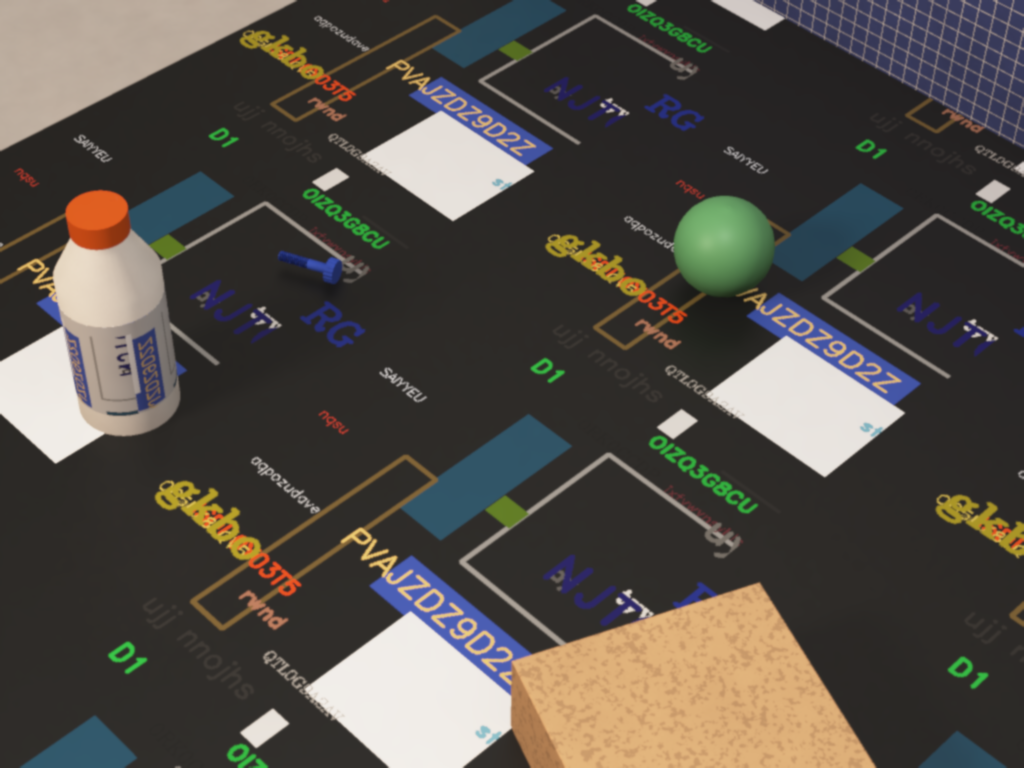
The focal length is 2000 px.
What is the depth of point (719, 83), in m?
1.281
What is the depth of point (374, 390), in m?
1.080
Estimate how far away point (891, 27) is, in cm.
126.7
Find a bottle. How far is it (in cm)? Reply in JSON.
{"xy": [115, 319], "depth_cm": 99.6}
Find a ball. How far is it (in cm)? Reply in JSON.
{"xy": [724, 246], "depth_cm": 109.6}
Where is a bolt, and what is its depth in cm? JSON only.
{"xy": [326, 268], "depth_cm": 113.1}
